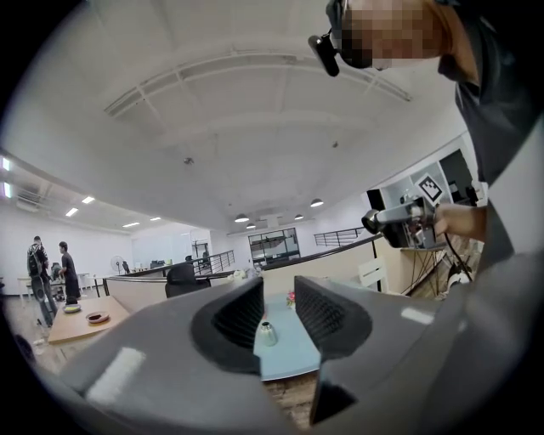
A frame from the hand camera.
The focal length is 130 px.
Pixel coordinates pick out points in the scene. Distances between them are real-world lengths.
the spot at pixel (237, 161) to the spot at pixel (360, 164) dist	3.90 m
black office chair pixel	(181, 277)
